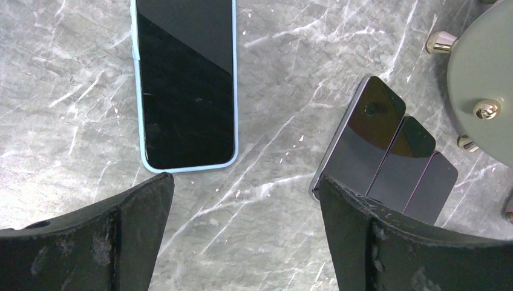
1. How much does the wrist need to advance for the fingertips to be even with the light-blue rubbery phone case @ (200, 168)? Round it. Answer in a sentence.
Along the tool axis, the light-blue rubbery phone case @ (200, 168) sits beyond the tool tip by 4 centimeters.
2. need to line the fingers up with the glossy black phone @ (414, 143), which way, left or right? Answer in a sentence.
With the gripper as reference, the glossy black phone @ (414, 143) sits to the right.
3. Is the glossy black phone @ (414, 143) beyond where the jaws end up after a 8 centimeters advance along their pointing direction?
yes
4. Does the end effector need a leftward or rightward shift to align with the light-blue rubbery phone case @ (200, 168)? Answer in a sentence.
To grasp the light-blue rubbery phone case @ (200, 168), the jaws have to slide left.
